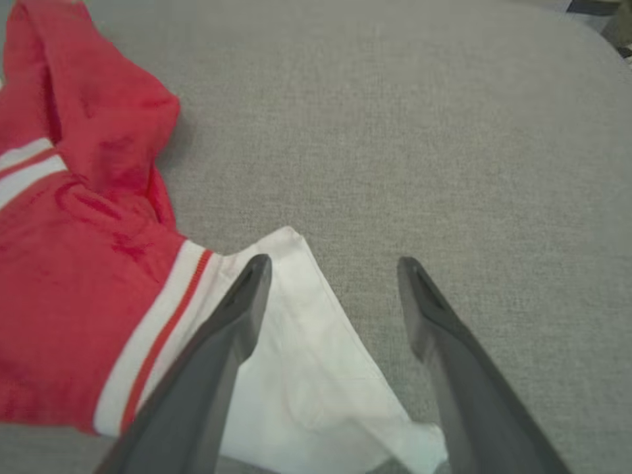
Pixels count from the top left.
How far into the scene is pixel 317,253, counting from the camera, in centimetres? 15.2
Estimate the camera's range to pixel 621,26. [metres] 0.452
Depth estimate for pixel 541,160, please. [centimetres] 18.1
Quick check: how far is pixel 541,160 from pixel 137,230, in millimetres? 216
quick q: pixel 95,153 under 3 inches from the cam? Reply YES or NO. NO
